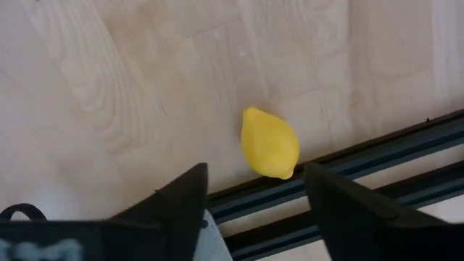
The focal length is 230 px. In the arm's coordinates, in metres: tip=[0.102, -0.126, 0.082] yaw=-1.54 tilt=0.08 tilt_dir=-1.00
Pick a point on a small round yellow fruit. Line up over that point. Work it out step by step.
Small round yellow fruit: pixel (270, 142)
Where the gripper would land: (241, 126)
Gap right in the picture ≈ 0.020 m
Gap up in the picture ≈ -0.008 m
Picture right, in the arm's axes = (cos(yaw), sin(yaw)) = (cos(-1.54), sin(-1.54)) = (0.031, -1.000)
Picture up, in the arm's axes = (-sin(yaw), cos(yaw)) = (1.000, 0.031)
Move = gap right × picture right + gap up × picture up = 0.020 × (0.031, -1.000) + (-0.008) × (1.000, 0.031) = (-0.007, -0.020) m
Target = tip + move = (0.102, -0.126) + (-0.007, -0.020) = (0.095, -0.146) m
Distance to move = √((-0.007)² + (-0.020)²) = 0.021 m
Lined up to begin with (within 0.02 m)? 0.021 ≥ 0.02, so no
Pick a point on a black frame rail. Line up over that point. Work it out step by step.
Black frame rail: pixel (348, 170)
Where the gripper would land: (241, 126)
Gap right in the picture ≈ 0.093 m
Gap up in the picture ≈ -0.043 m
Picture right, in the arm's axes = (cos(yaw), sin(yaw)) = (cos(-1.54), sin(-1.54)) = (0.031, -1.000)
Picture up, in the arm's axes = (-sin(yaw), cos(yaw)) = (1.000, 0.031)
Move = gap right × picture right + gap up × picture up = 0.093 × (0.031, -1.000) + (-0.043) × (1.000, 0.031) = (-0.040, -0.094) m
Target = tip + move = (0.102, -0.126) + (-0.040, -0.094) = (0.062, -0.220) m
Distance to move = √((-0.040)² + (-0.094)²) = 0.102 m
Lined up to begin with (within 0.02 m)? 0.102 ≥ 0.02, so no
